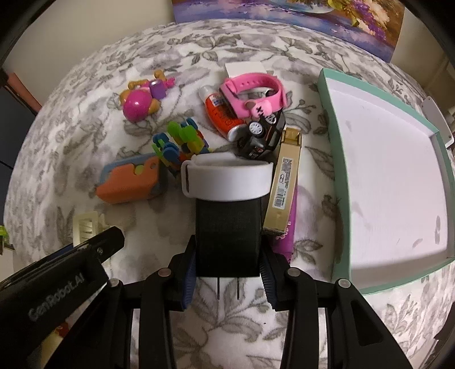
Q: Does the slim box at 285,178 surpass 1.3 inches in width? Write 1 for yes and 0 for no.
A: 0
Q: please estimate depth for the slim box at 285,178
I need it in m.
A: 0.11 meters
